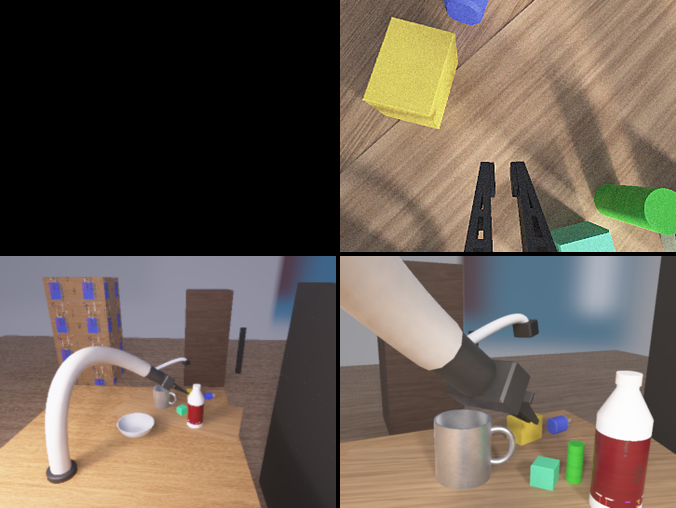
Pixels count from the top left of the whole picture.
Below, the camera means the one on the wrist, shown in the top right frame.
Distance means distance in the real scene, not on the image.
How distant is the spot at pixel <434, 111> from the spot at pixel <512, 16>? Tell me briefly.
About 11.4 cm.

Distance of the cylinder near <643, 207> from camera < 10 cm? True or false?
false

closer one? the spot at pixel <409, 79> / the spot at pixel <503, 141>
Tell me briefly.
The nearer one is the spot at pixel <409, 79>.

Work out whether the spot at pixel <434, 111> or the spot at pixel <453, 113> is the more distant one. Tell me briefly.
The spot at pixel <453, 113>, by depth.

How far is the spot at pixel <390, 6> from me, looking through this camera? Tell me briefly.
Roughly 21.2 cm.

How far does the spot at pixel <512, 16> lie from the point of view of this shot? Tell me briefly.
That's 22.5 cm.

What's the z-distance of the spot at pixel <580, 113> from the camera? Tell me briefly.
Somewhere near 21.8 cm.

